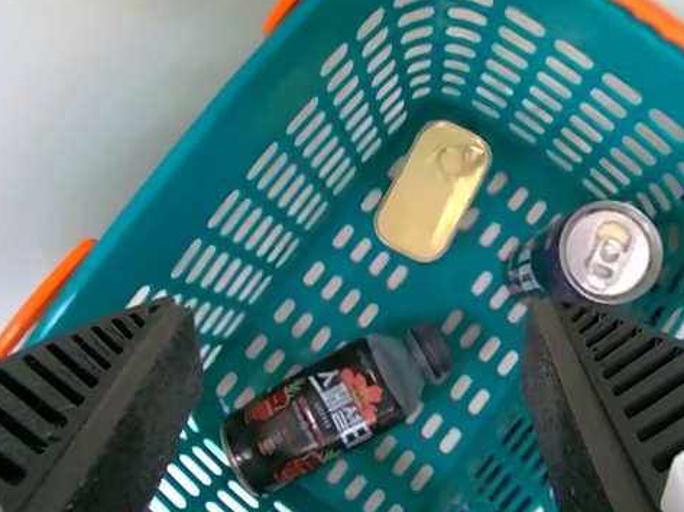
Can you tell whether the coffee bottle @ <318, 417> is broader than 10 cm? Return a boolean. False
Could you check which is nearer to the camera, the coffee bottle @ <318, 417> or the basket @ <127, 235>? The basket.
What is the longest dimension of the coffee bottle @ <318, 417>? 16.1 cm.
